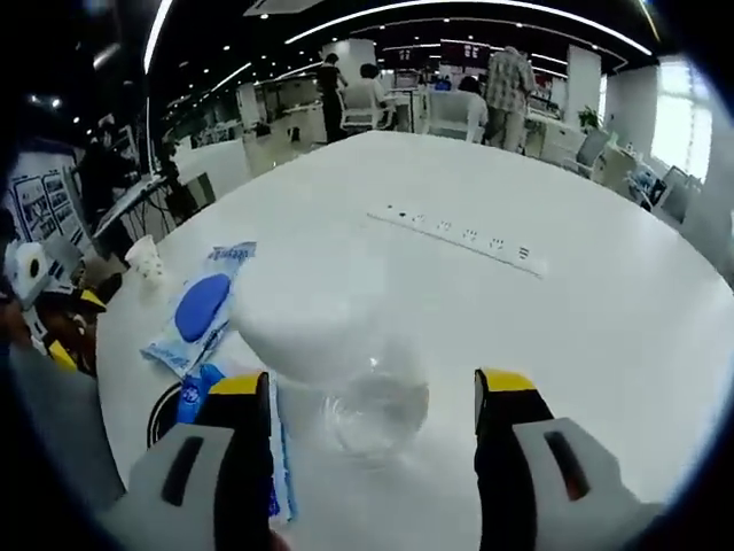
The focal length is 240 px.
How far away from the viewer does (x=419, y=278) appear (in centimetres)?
27.4

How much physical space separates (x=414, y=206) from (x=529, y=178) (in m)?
0.35

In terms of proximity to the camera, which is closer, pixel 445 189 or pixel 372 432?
pixel 372 432

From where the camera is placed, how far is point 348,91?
7.432 ft

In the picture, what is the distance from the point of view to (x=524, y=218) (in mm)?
350

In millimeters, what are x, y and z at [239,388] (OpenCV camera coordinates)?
(-57, 51, 86)

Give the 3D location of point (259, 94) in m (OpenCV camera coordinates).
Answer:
(-2.678, -4.253, 4.263)

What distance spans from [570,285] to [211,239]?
23.44 inches

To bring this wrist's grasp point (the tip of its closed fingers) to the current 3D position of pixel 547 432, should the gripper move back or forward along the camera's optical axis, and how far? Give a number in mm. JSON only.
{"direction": "back", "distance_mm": 79}

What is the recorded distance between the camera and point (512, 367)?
18.0 cm

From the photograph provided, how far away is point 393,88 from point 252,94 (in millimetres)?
3938

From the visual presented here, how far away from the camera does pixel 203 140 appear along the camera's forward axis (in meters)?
3.97

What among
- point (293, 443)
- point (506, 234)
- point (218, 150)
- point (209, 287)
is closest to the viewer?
point (293, 443)

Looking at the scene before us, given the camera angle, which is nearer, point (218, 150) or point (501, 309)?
point (501, 309)

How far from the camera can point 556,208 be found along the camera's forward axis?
0.37 m

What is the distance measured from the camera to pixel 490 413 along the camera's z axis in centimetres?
6.9

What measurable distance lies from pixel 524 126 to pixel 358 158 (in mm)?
2188

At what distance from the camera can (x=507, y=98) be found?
1478 millimetres

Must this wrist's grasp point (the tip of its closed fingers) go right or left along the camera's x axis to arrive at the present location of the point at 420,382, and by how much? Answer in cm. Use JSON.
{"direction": "right", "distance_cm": 3.0}

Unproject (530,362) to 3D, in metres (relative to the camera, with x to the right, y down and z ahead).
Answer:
(0.148, 0.084, 0.179)

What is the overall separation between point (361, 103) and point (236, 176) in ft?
5.35

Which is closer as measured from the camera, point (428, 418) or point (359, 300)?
point (428, 418)

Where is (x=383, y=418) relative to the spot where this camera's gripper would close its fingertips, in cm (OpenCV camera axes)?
(-0.1, 6.0, 3.8)

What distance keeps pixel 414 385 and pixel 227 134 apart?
633.7 cm

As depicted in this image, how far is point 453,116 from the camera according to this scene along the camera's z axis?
1851 mm

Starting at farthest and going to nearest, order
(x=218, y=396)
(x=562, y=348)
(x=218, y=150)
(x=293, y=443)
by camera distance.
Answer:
(x=218, y=150)
(x=562, y=348)
(x=293, y=443)
(x=218, y=396)

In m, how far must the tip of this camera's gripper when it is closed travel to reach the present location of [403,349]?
0.09
